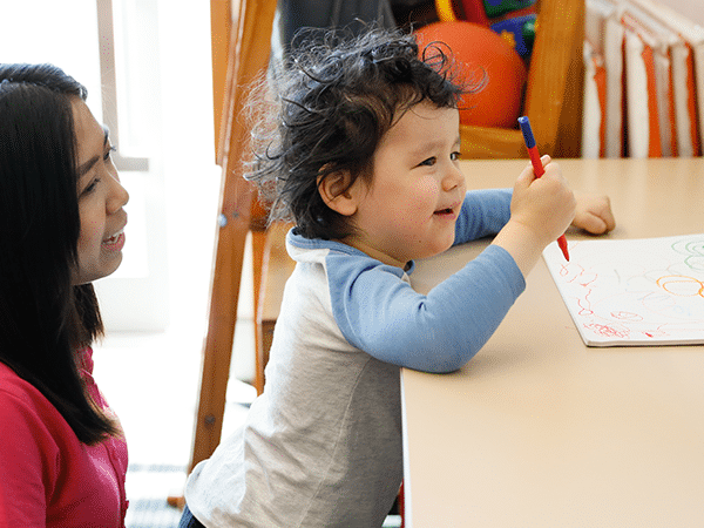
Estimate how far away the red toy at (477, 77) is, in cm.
148.5
